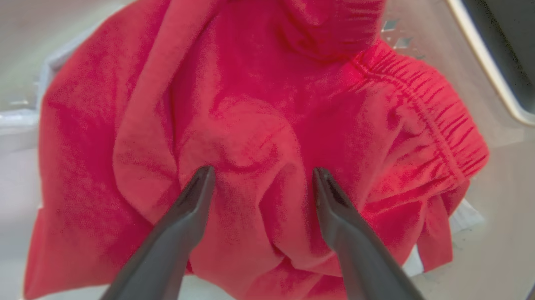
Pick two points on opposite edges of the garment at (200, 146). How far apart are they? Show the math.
Actual size ≈ 17.2 cm
Opposite edges: (39, 146), (486, 146)
Apparent size = 486 − 39 = 447 px
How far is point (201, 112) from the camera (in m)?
0.093
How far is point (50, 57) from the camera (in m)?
0.091
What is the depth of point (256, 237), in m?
0.097
